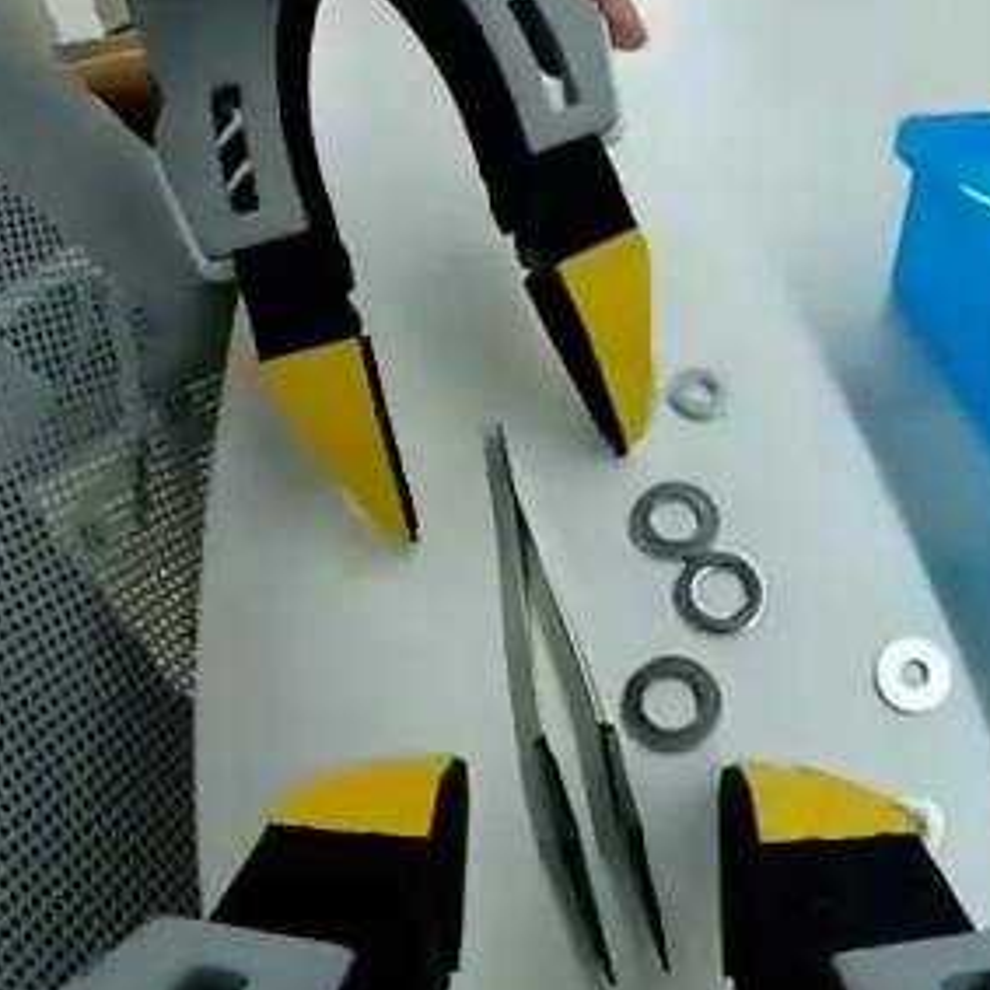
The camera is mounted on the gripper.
Tell me the width of the washer seen at (669, 669) in the real world.
1.9 centimetres.

What is the Euclidean distance between the thin metal tweezers seen at (529, 589) and the washer seen at (669, 669)?
3.5 centimetres.

